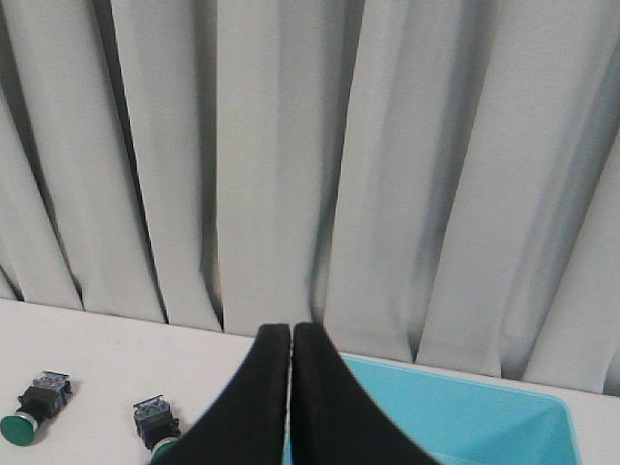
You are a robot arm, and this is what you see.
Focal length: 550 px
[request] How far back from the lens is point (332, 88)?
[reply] 50.0 cm
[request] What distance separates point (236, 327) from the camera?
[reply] 70.0 cm
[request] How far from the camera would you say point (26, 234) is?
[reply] 65.9 cm
